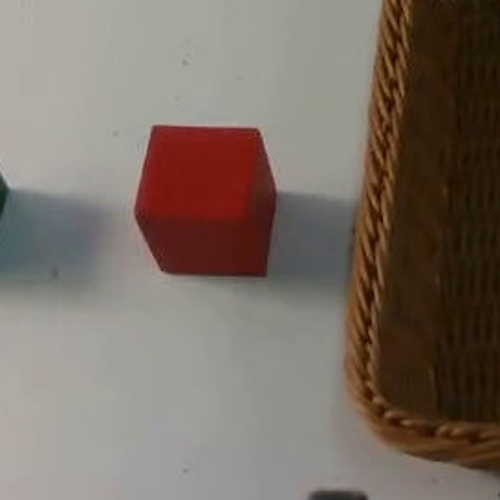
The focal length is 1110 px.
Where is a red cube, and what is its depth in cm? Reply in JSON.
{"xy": [204, 209], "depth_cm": 47.8}
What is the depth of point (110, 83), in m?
0.58
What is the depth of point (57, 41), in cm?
60.2
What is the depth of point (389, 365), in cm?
43.4
